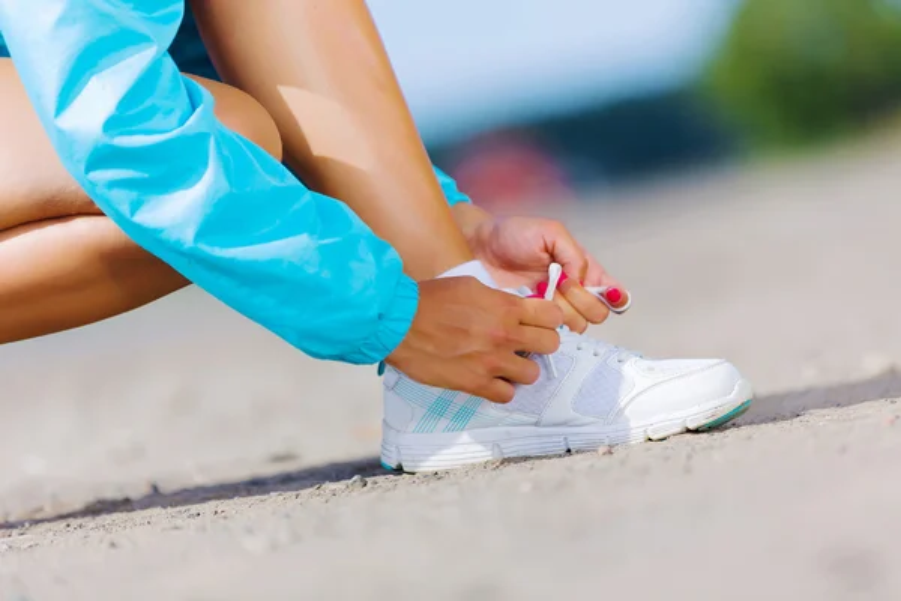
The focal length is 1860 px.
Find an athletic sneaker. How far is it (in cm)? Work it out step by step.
Position in the image: (559, 409)
Opposite edges: (385, 430), (748, 385)
Size in pixels = √((748 - 385)² + (430 - 385)²) = 366 px
Physical size ≈ 26.1 cm
Distance from the camera = focal length × physical size / size in pixels = 1860 × 26.1 / 366 = 132.6 cm
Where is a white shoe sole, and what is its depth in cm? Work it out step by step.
Position in the image: (547, 437)
Opposite edges: (382, 459), (745, 410)
Size in pixels = √((745 - 382)² + (459 - 410)²) = 366 px
Physical size ≈ 26.1 cm
Distance from the camera = focal length × physical size / size in pixels = 1860 × 26.1 / 366 = 132.6 cm
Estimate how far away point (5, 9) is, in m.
1.144
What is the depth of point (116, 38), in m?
1.142
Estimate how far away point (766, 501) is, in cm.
103.8
